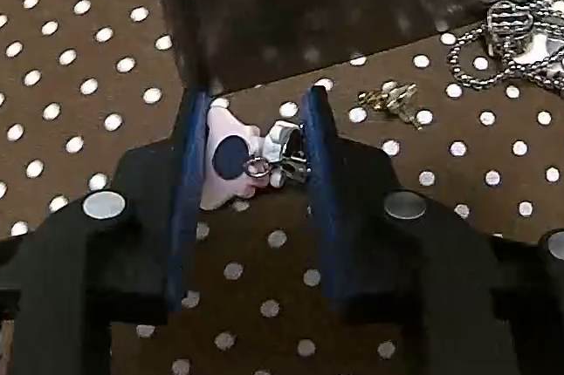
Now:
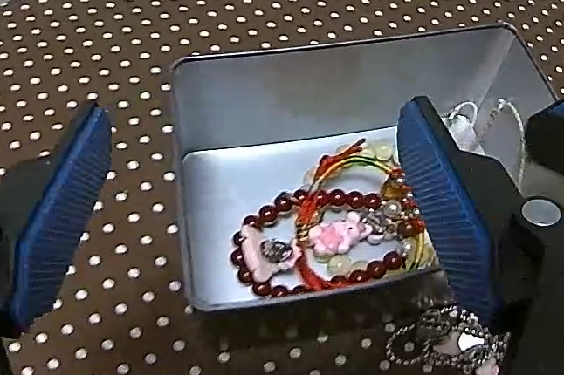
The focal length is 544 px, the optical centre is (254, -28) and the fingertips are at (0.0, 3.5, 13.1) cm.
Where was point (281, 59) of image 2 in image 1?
out of view
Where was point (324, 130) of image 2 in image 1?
out of view
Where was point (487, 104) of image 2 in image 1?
out of view
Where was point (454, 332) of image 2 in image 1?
[538, 33]
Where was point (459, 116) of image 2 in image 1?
out of view
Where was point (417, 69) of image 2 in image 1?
out of view
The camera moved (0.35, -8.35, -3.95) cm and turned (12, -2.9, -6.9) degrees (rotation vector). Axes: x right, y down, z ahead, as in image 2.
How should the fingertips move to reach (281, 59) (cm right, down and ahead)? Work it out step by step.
Same point in image 1: out of view, so can't triangulate
Depth ~ 19.8 cm
Right of the camera = (x - centre x) * depth / focal length = (281 - 254) * 19.8 / 544 = 1.0 cm
Down from the camera = (y - centre y) * depth / focal length = (59 - (-28)) * 19.8 / 544 = 3.2 cm
Offset = (right, down, depth) - fingertips = (1.0, 3.2, 19.8) - (0.0, 3.5, 13.1) = (1.0, -0.3, 6.7) cm
Is that point where the fingertips would close? no
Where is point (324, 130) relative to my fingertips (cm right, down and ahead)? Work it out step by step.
Same point in image 1: out of view, so can't triangulate
Depth ~ 23.4 cm
Right of the camera ~ 3.1 cm
Down from the camera ~ 7.1 cm
Offset = (right, down, depth) - fingertips = (3.1, 7.1, 23.4) - (0.0, 3.5, 13.1) = (3.1, 3.6, 10.3) cm
Is that point where the fingertips would close? no
